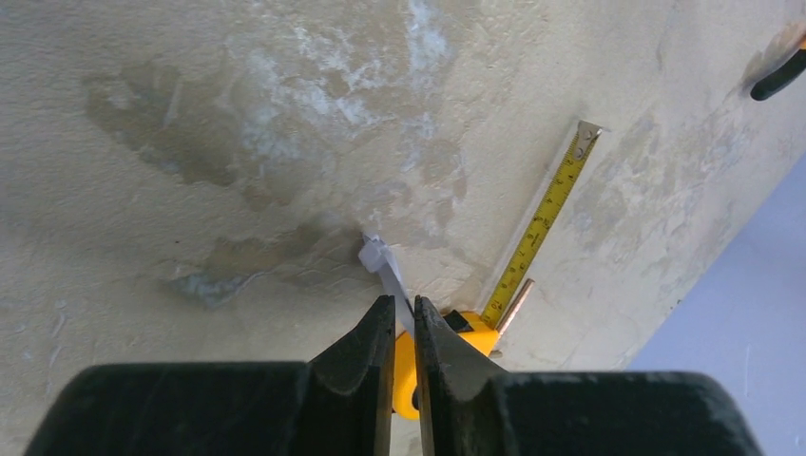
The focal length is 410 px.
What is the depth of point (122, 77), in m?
0.089
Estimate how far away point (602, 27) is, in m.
0.167
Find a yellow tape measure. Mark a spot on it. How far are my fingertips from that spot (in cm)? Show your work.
Where the fingertips would meet: pixel (405, 306), depth ≈ 14.8 cm
Yellow tape measure: pixel (588, 130), depth ≈ 19.1 cm
Forward = object depth - fingertip depth = 19.1 - 14.8 = 4.3 cm
Right of the fingertips ≈ 8.5 cm
Down from the fingertips ≈ -7.4 cm
Straight-line distance = √(forward² + right² + down²) = √(4.3² + 8.5² + (-7.4)²) = 12.1 cm
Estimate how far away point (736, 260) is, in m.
0.529
